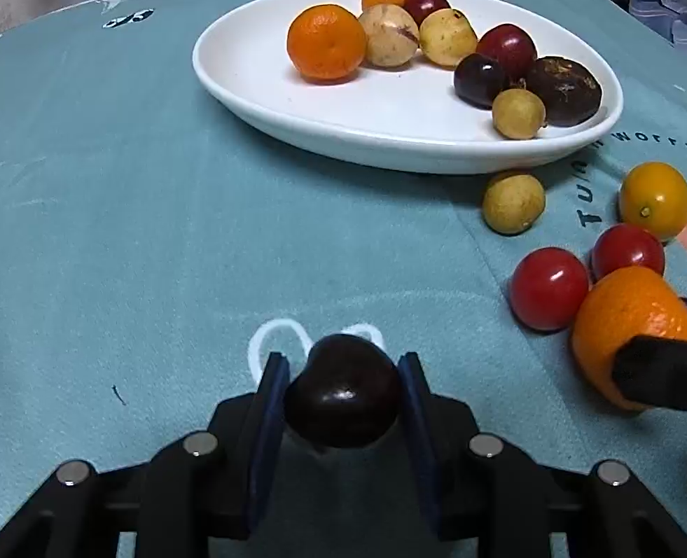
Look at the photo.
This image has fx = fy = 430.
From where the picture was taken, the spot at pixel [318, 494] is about 0.107 meters away.
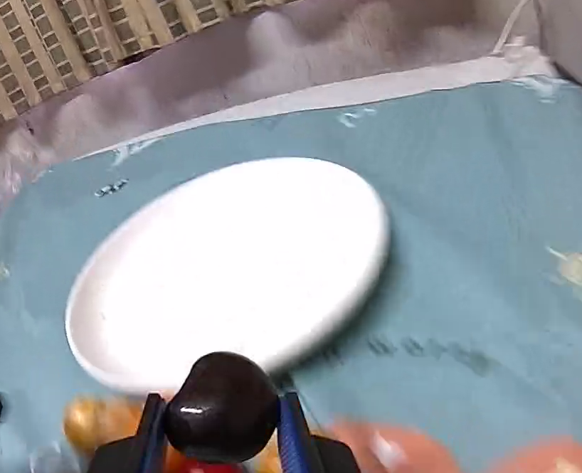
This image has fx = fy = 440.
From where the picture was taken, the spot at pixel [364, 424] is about 0.215 meters away.
